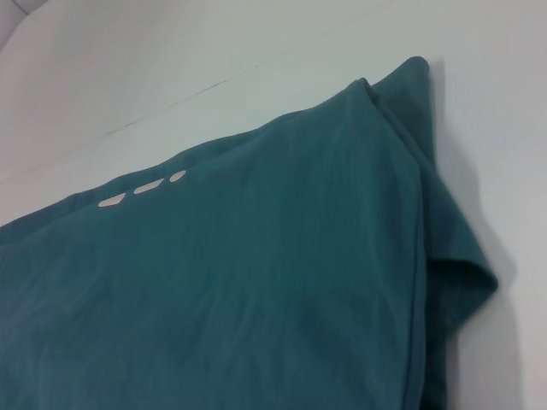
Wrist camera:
The depth gap between the surface at (x=208, y=152) and the farther surface at (x=22, y=41) is 647 millimeters.
The surface at (x=175, y=265) lies at roughly 357 millimeters from the camera.
From the lens, the surface at (x=59, y=54) is about 861 millimeters away.
Between the surface at (x=399, y=207) and the surface at (x=61, y=256), the more distant from the lens is the surface at (x=61, y=256).
The surface at (x=59, y=54) and the surface at (x=399, y=207) sit about 766 millimeters from each other.
